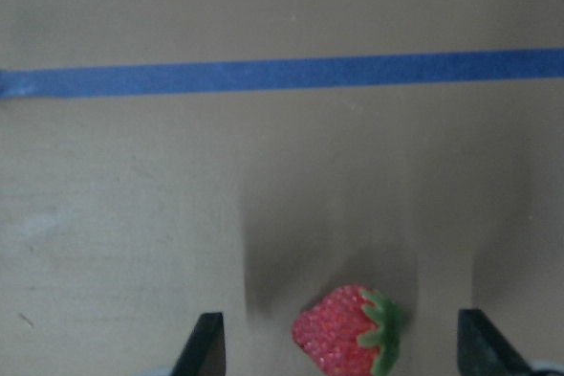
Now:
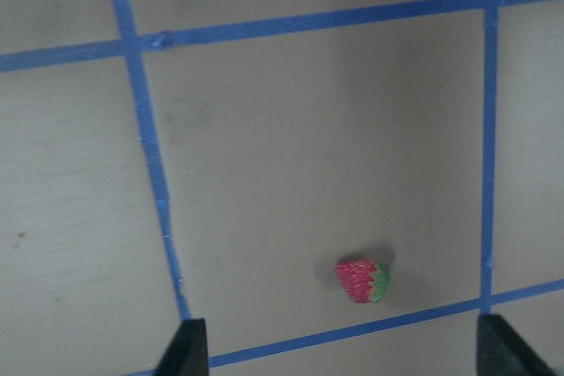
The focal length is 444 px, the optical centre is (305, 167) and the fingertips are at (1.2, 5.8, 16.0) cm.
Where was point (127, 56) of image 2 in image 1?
out of view
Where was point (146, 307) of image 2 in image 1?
out of view
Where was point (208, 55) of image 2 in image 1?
[68, 117]
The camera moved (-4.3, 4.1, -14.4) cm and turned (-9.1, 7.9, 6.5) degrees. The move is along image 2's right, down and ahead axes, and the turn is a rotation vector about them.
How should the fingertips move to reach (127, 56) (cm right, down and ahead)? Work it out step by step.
Match in image 1: out of view, so can't triangulate
Depth ≈ 27.1 cm
Right of the camera = (x - centre x) * depth / focal length = (127 - 305) * 27.1 / 444 = -10.9 cm
Down from the camera = (y - centre y) * depth / focal length = (56 - 167) * 27.1 / 444 = -6.8 cm
Offset = (right, down, depth) - fingertips = (-10.9, -6.8, 27.1) - (1.2, 5.8, 16.0) = (-12.1, -12.6, 11.1) cm
Between the fingers? no
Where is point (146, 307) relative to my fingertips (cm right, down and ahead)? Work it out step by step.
Match in image 1: out of view, so can't triangulate
Depth ≈ 31.8 cm
Right of the camera = (x - centre x) * depth / focal length = (146 - 305) * 31.8 / 444 = -11.4 cm
Down from the camera = (y - centre y) * depth / focal length = (307 - 167) * 31.8 / 444 = 10.0 cm
Offset = (right, down, depth) - fingertips = (-11.4, 10.0, 31.8) - (1.2, 5.8, 16.0) = (-12.6, 4.2, 15.8) cm
Between the fingers? no
